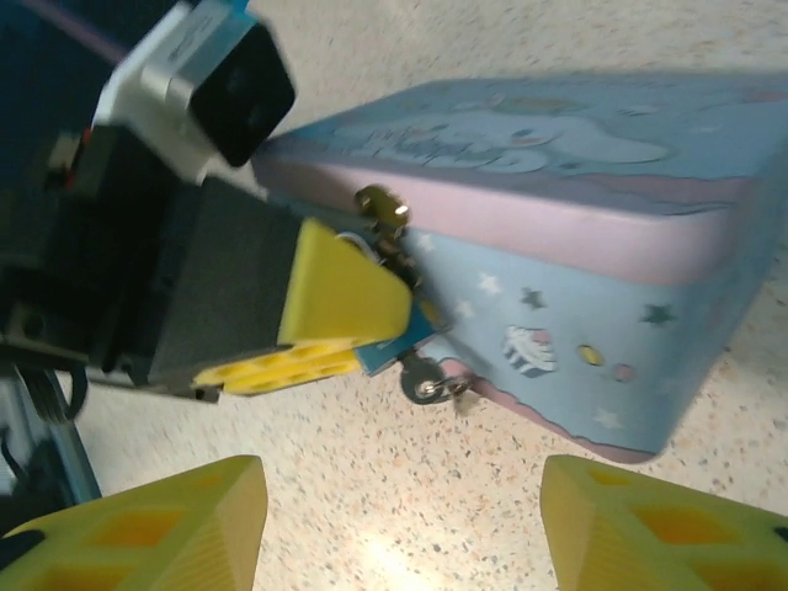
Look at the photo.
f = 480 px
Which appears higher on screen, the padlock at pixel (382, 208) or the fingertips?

the padlock at pixel (382, 208)

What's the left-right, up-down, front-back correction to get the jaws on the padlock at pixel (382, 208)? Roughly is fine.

6 mm to the left; 33 mm up; 74 mm forward

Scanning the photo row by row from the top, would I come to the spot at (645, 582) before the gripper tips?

no

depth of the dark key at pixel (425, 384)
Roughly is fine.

approx. 142 mm

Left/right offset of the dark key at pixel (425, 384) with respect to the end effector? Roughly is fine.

7 mm to the right

